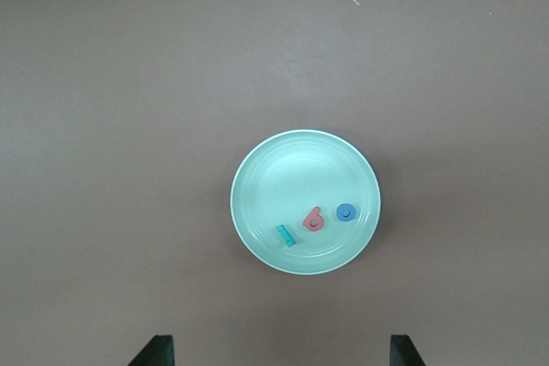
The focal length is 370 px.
(1) Homework: given the wrist camera view, must the robot's hand move up or down to point directly at the green plate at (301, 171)?
Solution: Up.
(2) Is the green plate beyond where the jaws end up after a 5.4 in advance along their pointing direction? Write 1 for yes and 0 for no.
Solution: 1
